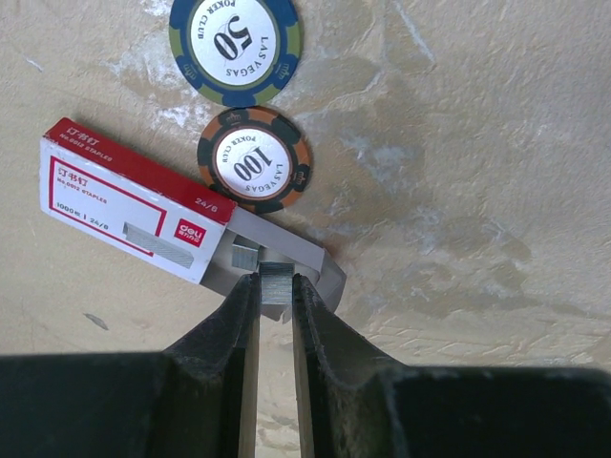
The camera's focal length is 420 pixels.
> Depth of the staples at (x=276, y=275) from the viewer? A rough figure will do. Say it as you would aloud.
Fifteen centimetres.
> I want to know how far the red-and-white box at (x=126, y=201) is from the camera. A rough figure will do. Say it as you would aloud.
Fourteen centimetres.
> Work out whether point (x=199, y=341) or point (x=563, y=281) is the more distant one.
Point (x=563, y=281).
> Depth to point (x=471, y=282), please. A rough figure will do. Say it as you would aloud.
Sixteen centimetres.
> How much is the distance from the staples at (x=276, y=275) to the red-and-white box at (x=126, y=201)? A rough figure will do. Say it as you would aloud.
Six centimetres.
